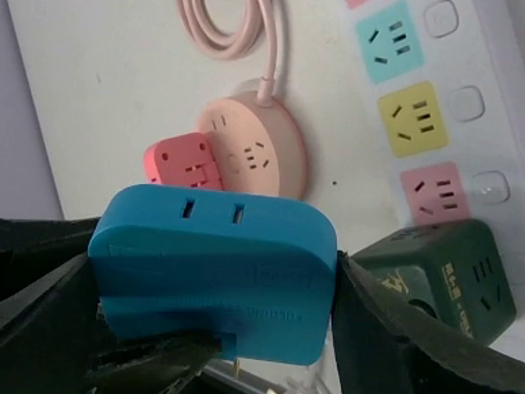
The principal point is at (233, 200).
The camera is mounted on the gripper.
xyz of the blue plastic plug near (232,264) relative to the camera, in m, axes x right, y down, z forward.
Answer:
(0.000, 0.016, 0.131)
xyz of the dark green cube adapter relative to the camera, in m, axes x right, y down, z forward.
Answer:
(0.092, 0.029, 0.230)
